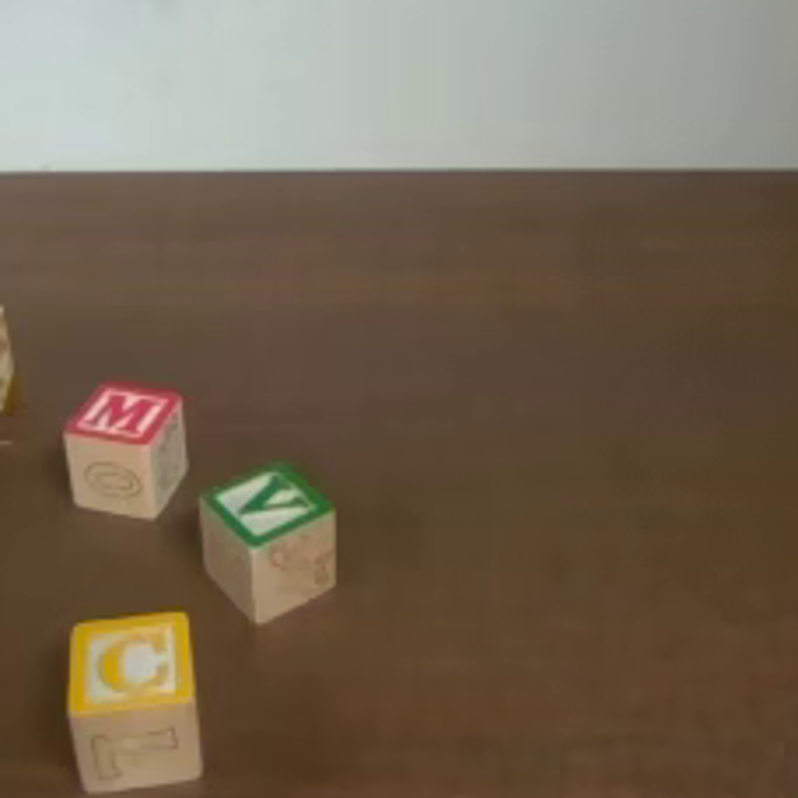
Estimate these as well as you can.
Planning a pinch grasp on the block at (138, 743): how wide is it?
3 centimeters
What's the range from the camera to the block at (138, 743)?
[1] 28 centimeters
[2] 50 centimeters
1
